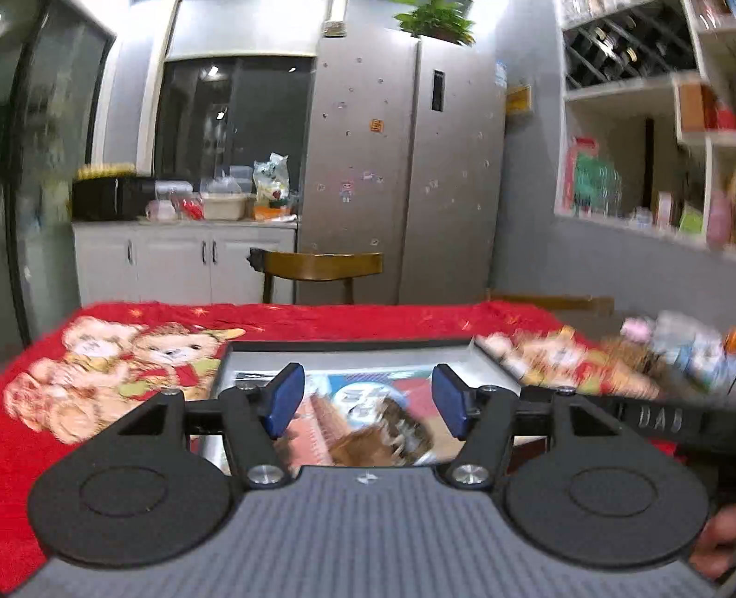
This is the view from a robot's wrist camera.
**Question:** How much distance separates the camera from pixel (371, 130)? (in m)
**Answer:** 1.34

**Question:** What depth would a depth sensor at the camera report for pixel (245, 132)? (in m)
**Answer:** 1.94

**Question:** depth from camera for pixel (544, 86)
(in m)
**Answer:** 1.23

**Question:** How far are pixel (371, 130) and pixel (411, 50) from each other? (in m)
**Answer:** 0.45

**Question:** Answer this for the image: pixel (411, 50) closer to the camera than pixel (112, 333)? (yes/no)
**Answer:** No

**Question:** What distance is pixel (201, 42) from the camera at? (in m)
**Answer:** 1.63

